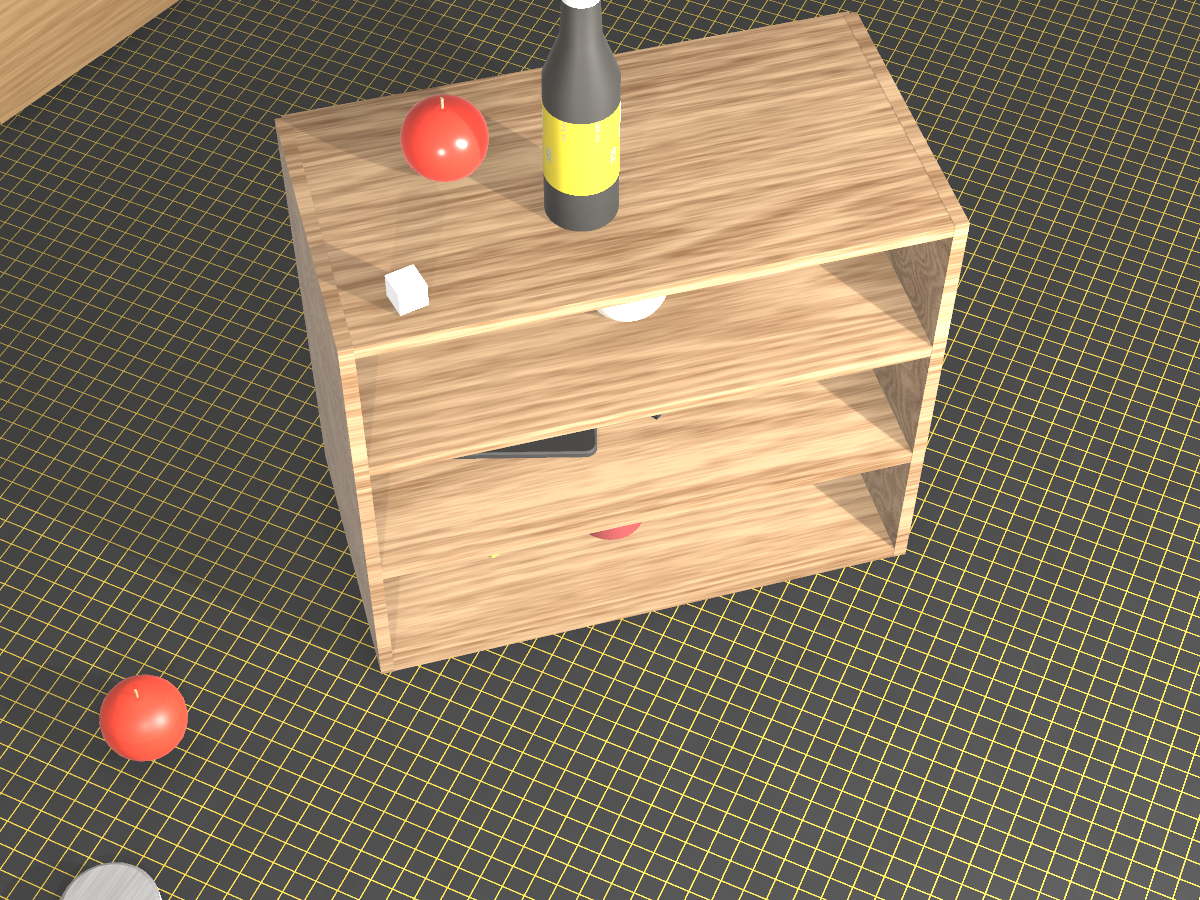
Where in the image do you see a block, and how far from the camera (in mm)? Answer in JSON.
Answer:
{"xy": [406, 290], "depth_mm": 1656}

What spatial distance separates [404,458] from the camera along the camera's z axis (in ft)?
5.811

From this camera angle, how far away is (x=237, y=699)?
1983mm

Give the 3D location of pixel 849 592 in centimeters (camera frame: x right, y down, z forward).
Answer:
(23.6, 13.5, 206.0)

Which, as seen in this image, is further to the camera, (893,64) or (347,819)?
(893,64)

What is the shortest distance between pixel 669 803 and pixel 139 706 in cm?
47.1

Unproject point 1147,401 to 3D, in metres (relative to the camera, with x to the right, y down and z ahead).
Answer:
(0.555, -0.049, 2.208)

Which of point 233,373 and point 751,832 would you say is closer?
point 751,832

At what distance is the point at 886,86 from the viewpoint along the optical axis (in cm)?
183.6

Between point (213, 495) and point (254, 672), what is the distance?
213 mm

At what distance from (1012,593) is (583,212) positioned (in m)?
0.622

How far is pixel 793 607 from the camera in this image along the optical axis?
2.049 meters

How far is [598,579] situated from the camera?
2.053 m

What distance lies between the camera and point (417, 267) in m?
1.704

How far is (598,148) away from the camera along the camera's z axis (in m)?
1.663

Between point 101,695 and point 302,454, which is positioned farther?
point 302,454

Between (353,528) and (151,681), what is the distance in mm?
221

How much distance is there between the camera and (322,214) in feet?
5.708
